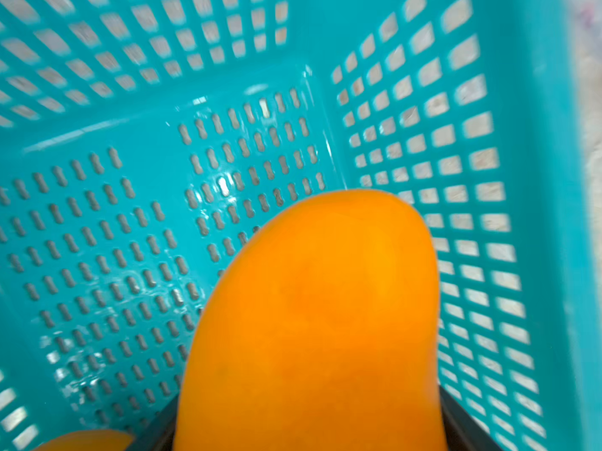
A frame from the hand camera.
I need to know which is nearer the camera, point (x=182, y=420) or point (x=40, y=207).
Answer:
Point (x=182, y=420).
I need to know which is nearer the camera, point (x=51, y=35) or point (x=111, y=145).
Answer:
Point (x=51, y=35).
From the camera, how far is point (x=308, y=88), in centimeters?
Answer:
16.8 cm.
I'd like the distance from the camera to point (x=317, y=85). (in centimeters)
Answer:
16.8 cm.
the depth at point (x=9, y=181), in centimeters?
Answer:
15.0 cm.
